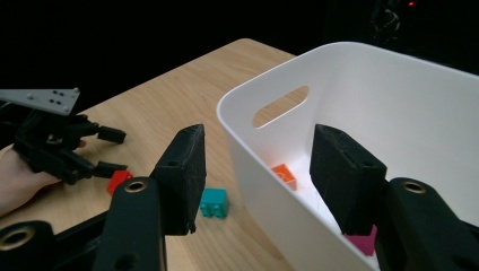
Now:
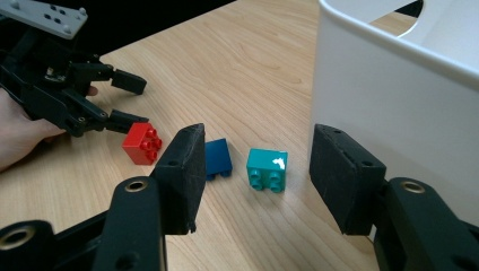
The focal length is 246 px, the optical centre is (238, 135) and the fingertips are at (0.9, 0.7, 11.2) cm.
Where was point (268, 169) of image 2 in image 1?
[212, 203]
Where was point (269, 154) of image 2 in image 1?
[213, 191]
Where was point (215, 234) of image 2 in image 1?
[175, 252]
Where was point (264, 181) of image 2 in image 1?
[211, 211]
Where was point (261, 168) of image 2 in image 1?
[207, 202]
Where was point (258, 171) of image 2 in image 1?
[205, 204]
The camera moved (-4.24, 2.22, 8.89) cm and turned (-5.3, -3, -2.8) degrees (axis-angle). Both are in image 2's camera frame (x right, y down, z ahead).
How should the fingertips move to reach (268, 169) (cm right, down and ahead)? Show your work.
Match in image 1: (212, 203)
Lens distortion: small
With the camera's turn undone = (212, 203) rotated by (5.3, 3, 2.8) degrees = (223, 178)
Parallax in x = 223 − 268 = -45 px
Pixels from centre = 223 − 238 = -15 px
Depth = (focal length × move right − pixels from centre × move ahead) / parallax = (246 × (-4.24) − (-15) × 8.89) / (-45) = (-1043.04 − (-133.35)) / (-45) = -909.69 / (-45) = 20.2 cm
Right of the camera = (x − centre x) × depth / focal length = (268 − 238) × 20.2 / 246 = 2.5 cm
Down from the camera = (y − centre y) × depth / focal length = (169 − 135) × 20.2 / 246 = 2.8 cm
From the fingertips = (right, down, depth) − fingertips = (2.5, 2.8, 20.2) − (0.9, 0.7, 11.2) = (1.6, 2.1, 9.0) cm
Between the fingers? no
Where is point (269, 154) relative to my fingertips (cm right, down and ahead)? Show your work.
Match in image 1: (213, 191)
Lens distortion: small
With the camera's turn undone = (213, 191) rotated by (5.3, 3, 2.8) degrees = (224, 166)
Parallax in x = 224 − 269 = -45 px
Pixels from centre = 224 − 238 = -14 px
Depth = (focal length × move right − pixels from centre × move ahead) / parallax = (246 × (-4.24) − (-14) × 8.89) / (-45) = (-1043.04 − (-124.46)) / (-45) = -918.58 / (-45) = 20.4 cm
Right of the camera = (x − centre x) × depth / focal length = (269 − 238) × 20.4 / 246 = 2.6 cm
Down from the camera = (y − centre y) × depth / focal length = (154 − 135) × 20.4 / 246 = 1.6 cm
From the fingertips = (right, down, depth) − fingertips = (2.6, 1.6, 20.4) − (0.9, 0.7, 11.2) = (1.7, 0.9, 9.2) cm
Between the fingers? no
